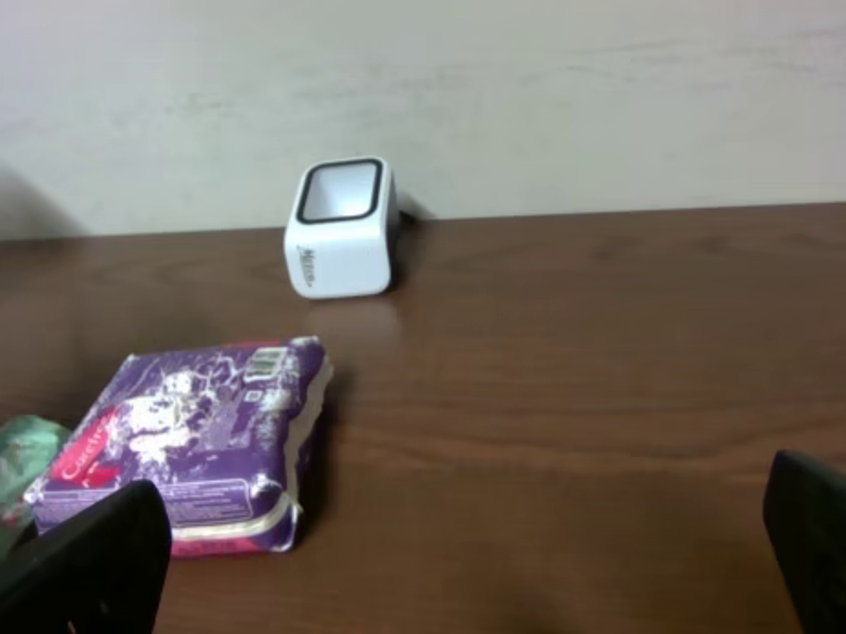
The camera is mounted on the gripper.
Relative to the gripper in the camera image, which side does the white barcode scanner seen at (342, 221) occupy, right or left?
left
Pulled directly away from the camera, would the white barcode scanner seen at (342, 221) lead the way ahead of the purple pack seen at (201, 417)?
yes
Which side, left or right, should the arm veer to avoid clipping the purple pack seen at (201, 417)?
right
If this photo were flipped vertically, would the purple pack seen at (201, 417) appear on the left or right side of the gripper?
left
